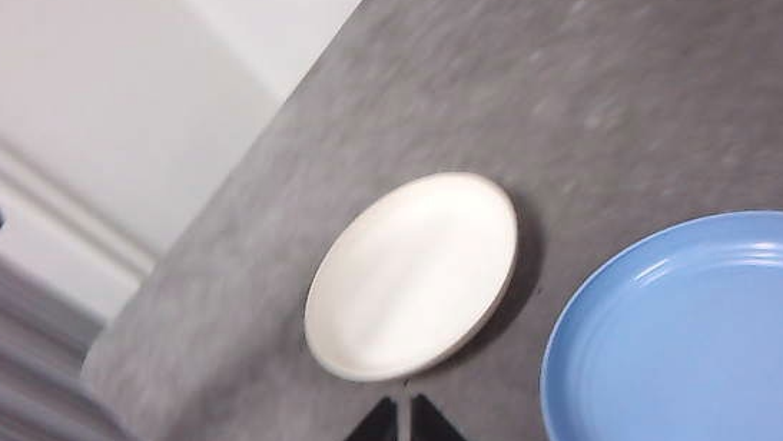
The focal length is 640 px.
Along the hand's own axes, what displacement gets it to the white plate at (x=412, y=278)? right 1.0 cm, down 13.6 cm, forward 39.5 cm
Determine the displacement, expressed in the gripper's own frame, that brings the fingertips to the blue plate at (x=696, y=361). right 16.5 cm, down 11.1 cm, forward 21.5 cm
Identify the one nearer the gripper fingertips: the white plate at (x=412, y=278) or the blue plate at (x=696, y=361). the blue plate
